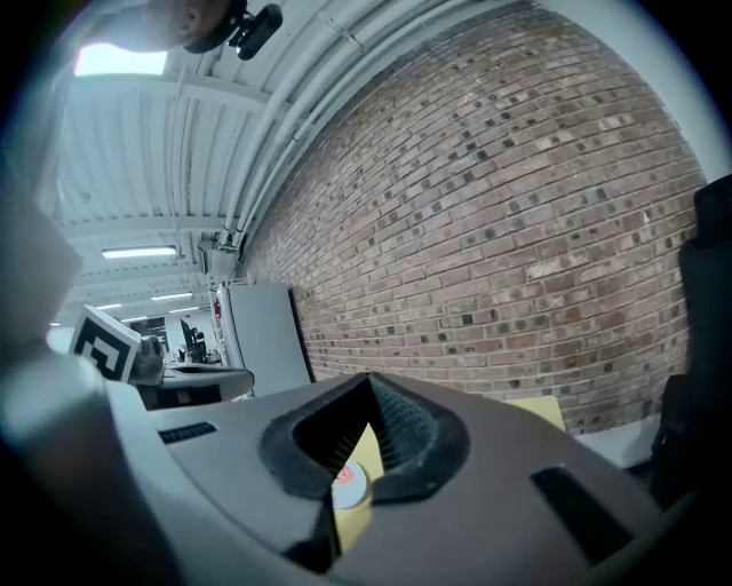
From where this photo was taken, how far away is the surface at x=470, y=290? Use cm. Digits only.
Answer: 60.7
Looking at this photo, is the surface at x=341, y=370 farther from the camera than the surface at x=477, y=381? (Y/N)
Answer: Y
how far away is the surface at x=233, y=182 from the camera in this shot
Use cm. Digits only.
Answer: 160.5
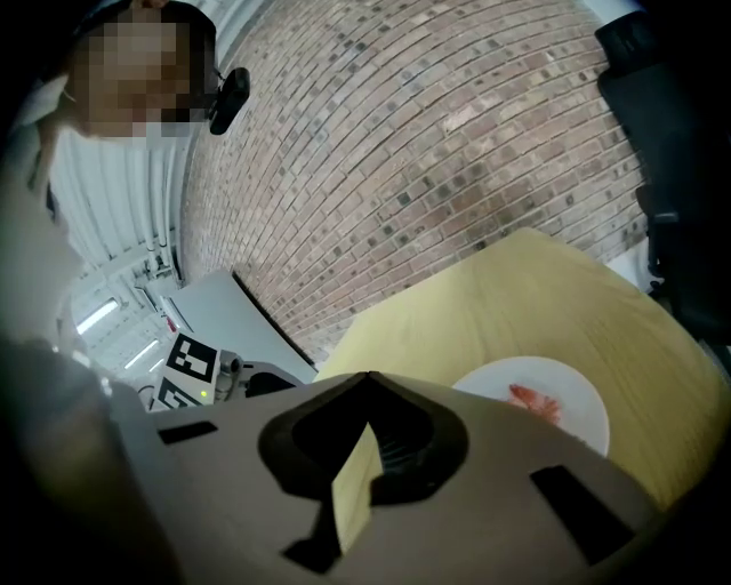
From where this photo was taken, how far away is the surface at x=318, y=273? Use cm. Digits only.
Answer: 91.0
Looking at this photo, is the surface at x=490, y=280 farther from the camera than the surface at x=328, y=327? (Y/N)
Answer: N
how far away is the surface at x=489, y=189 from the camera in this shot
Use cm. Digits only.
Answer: 45.5
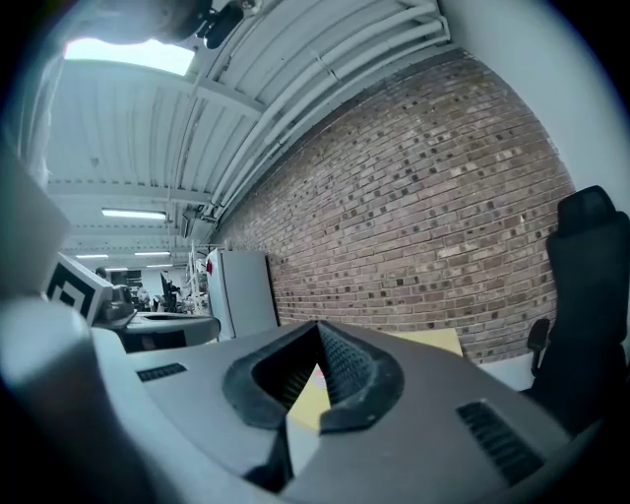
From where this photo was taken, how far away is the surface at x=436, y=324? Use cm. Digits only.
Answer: 67.7
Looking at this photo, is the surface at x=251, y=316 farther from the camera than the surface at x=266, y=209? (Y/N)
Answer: N
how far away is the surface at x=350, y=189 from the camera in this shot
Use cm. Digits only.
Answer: 105.3
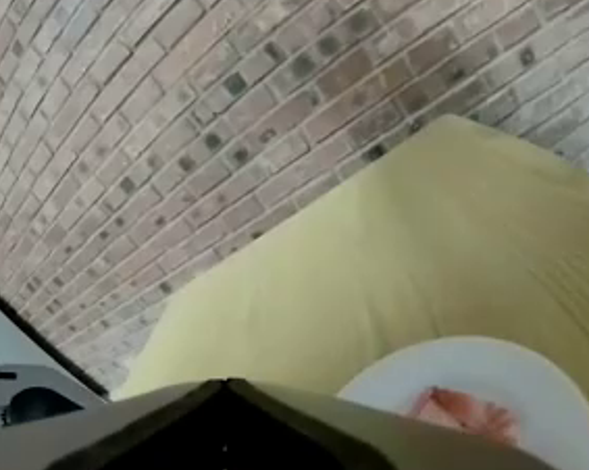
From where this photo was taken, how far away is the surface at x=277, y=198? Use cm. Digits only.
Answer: 73.0
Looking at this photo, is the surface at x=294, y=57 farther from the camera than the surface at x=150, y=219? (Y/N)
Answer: N
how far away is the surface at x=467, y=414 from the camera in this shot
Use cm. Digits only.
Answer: 14.2
